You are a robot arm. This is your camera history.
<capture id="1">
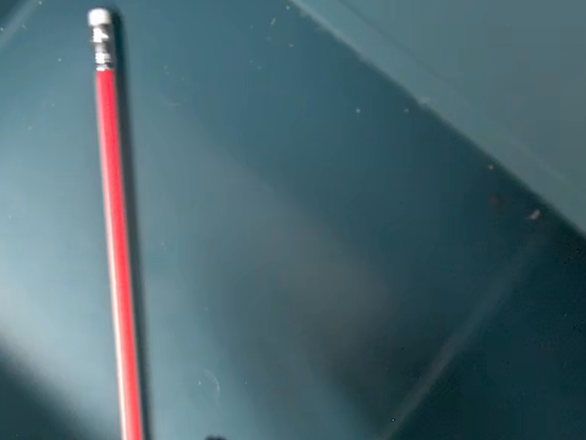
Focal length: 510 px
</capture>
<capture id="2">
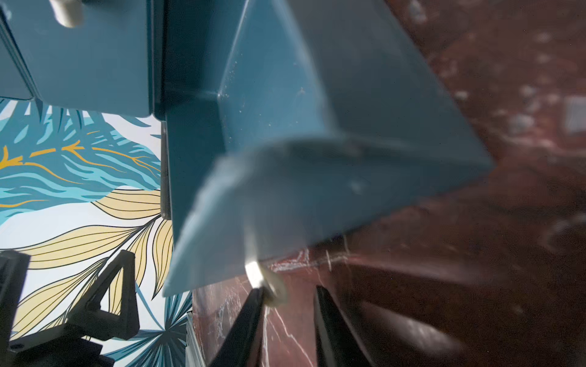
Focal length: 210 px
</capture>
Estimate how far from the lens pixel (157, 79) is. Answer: Roughly 17.6 centimetres.
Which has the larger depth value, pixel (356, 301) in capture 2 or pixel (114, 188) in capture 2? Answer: That would be pixel (114, 188) in capture 2.
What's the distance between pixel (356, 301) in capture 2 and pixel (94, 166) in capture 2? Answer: Best guess: 61.1 centimetres.
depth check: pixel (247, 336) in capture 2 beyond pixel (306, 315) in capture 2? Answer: no
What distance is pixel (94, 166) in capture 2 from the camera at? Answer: Roughly 47.0 centimetres.
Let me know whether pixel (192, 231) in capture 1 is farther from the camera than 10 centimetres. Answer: yes
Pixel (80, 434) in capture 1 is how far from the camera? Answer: It's 15.4 centimetres away.
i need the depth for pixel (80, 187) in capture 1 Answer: It's 15.5 centimetres away.
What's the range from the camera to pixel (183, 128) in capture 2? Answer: Pixel (183, 128) in capture 2 sits about 21.2 centimetres away.
